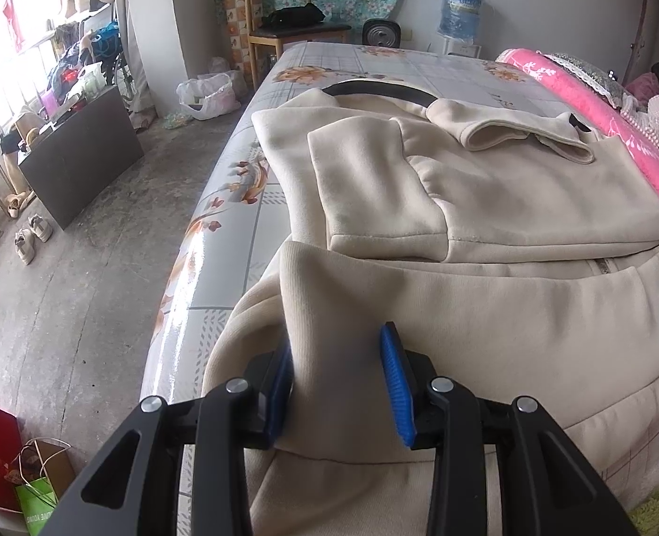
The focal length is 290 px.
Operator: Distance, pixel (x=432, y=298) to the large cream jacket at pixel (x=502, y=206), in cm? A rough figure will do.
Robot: I'd say 10 centimeters.
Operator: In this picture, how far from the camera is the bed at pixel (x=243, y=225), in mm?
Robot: Its depth is about 174 millimeters.
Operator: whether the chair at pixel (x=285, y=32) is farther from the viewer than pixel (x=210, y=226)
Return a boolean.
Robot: True
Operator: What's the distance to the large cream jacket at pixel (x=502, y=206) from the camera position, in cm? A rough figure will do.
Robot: Estimated at 17 centimeters.
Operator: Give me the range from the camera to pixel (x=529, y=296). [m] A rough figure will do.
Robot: 0.13 meters, roughly.
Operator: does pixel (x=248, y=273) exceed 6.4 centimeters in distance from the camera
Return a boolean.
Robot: True
